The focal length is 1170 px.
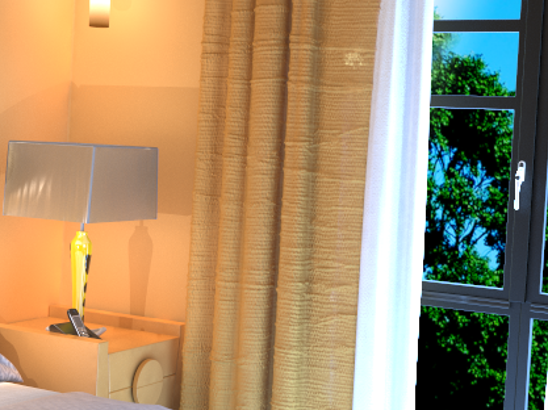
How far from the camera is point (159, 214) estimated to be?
504 centimetres

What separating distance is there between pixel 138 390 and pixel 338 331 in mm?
817

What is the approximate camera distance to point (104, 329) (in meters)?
4.72

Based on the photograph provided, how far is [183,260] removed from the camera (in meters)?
4.99

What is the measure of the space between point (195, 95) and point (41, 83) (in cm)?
69

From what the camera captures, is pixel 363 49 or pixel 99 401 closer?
pixel 99 401

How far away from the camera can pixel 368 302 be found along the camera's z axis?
445cm

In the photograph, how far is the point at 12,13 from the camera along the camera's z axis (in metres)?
4.82

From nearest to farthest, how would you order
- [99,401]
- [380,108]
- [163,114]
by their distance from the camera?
[99,401] < [380,108] < [163,114]

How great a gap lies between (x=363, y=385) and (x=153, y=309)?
42.2 inches

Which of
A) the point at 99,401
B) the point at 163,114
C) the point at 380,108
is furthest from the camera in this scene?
the point at 163,114

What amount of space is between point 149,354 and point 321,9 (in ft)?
5.01

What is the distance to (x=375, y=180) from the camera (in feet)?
14.5

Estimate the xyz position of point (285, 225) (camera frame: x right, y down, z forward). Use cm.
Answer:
(4, 8, 454)

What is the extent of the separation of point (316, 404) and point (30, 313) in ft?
4.48

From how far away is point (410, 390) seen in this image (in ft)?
14.7

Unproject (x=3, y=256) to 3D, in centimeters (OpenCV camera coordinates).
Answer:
(-115, 22, 488)

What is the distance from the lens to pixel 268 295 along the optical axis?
462cm

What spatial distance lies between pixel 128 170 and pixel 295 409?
114 cm

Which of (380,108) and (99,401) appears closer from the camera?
(99,401)

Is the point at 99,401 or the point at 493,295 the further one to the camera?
the point at 493,295

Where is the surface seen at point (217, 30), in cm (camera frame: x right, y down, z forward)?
(-23, -70, 469)

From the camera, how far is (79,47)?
5203 millimetres
